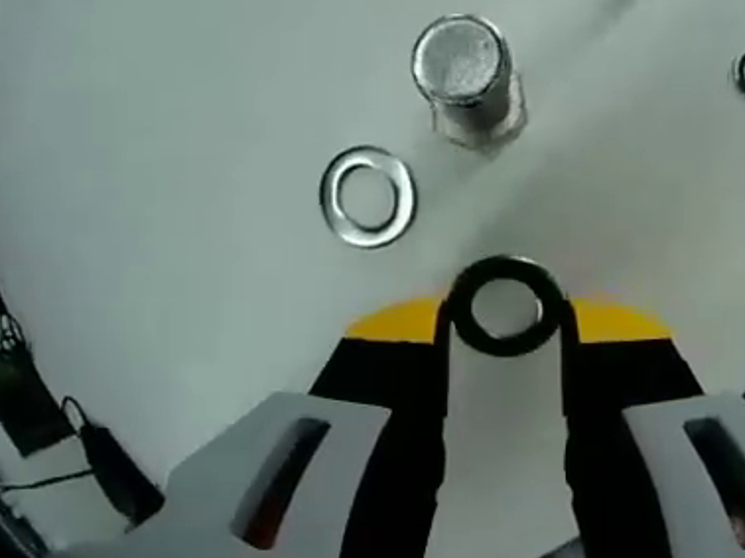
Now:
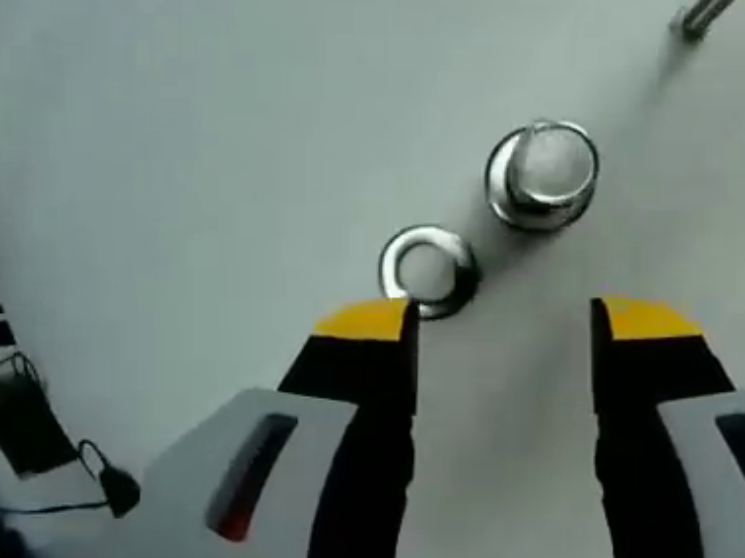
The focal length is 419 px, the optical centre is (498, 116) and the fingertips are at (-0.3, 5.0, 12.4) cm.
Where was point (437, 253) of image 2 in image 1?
[376, 176]
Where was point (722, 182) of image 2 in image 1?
[685, 112]
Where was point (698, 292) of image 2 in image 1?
[656, 232]
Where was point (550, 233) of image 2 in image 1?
[490, 152]
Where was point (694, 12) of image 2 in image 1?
out of view
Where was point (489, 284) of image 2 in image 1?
[429, 208]
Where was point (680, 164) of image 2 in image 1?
[639, 89]
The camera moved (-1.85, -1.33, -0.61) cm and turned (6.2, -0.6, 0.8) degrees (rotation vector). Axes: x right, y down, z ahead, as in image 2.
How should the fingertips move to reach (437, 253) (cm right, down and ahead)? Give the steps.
In image 1: (376, 176)
Lens distortion: small
With the camera's turn undone = (376, 176) rotated by (-6.2, 0.6, -0.8) degrees = (379, 225)
Disparity in x = 379 - 437 = -58 px
Pixels from centre = 379 - 498 = -119 px
Depth = (focal length * move right - pixels from centre * move ahead) / disparity = (419 * (-1.85) - (-119) * (-0.61)) / (-58) = (-775.15 - 72.59) / (-58) = -847.74 / (-58) = 14.6 cm
Right of the camera ~ -2.2 cm
Down from the camera ~ 5.0 cm
From the fingertips = (right, down, depth) - fingertips = (-2.2, 5.0, 14.6) - (-0.3, 5.0, 12.4) = (-1.9, 0.0, 2.2) cm
Between the fingers? no
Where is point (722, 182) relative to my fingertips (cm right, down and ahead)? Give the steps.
In image 1: (685, 112)
Lens distortion: too large to triangulate
Depth by eye ~ 14.8 cm
Right of the camera ~ 8.9 cm
Down from the camera ~ 2.6 cm
From the fingertips = (right, down, depth) - fingertips = (8.9, 2.6, 14.8) - (-0.3, 5.0, 12.4) = (9.2, -2.4, 2.4) cm
Between the fingers? no
